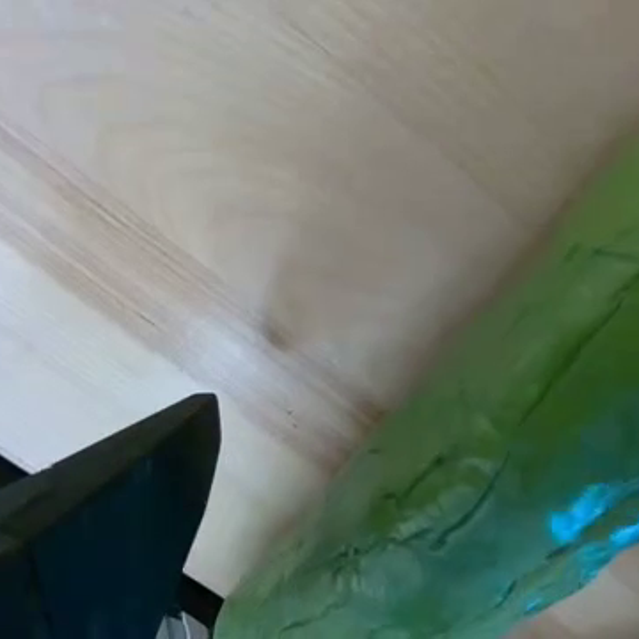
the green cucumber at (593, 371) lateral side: Right
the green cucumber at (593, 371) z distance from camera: 3 in
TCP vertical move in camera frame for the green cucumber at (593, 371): Up
